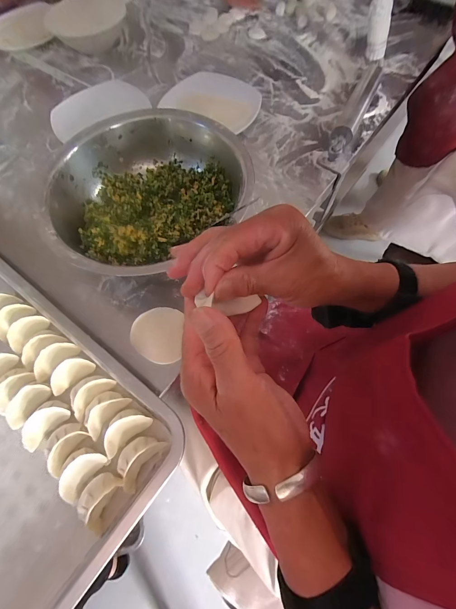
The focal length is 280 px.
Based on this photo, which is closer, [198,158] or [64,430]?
[64,430]

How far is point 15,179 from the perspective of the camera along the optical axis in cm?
52.2

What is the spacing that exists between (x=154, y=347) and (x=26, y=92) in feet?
2.209

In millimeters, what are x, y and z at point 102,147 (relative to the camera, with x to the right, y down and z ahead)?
(-198, -247, 449)

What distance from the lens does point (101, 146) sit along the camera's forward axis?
1.469 ft

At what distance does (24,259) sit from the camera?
474mm

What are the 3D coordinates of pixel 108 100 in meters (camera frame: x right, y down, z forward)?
(-0.252, -0.429, 0.600)

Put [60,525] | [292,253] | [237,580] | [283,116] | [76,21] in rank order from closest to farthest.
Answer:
[292,253], [60,525], [237,580], [283,116], [76,21]

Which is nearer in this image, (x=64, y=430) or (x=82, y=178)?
(x=64, y=430)

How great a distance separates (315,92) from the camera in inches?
22.61

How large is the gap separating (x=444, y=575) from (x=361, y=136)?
0.592 m

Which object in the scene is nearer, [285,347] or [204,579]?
[285,347]

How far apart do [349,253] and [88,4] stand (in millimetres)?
1121

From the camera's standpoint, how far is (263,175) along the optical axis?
48.7cm

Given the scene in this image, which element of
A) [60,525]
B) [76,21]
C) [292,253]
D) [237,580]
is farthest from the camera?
[76,21]

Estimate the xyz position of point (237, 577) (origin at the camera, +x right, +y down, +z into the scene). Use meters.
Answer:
(0.014, 0.387, 0.405)

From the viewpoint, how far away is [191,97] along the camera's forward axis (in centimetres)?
56.9

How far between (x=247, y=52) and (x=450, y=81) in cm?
43.6

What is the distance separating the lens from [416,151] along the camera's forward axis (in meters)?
0.720

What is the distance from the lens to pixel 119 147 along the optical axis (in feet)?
1.507

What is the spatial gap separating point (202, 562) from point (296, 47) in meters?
1.316

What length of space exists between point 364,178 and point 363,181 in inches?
0.80

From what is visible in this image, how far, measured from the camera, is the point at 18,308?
375 mm
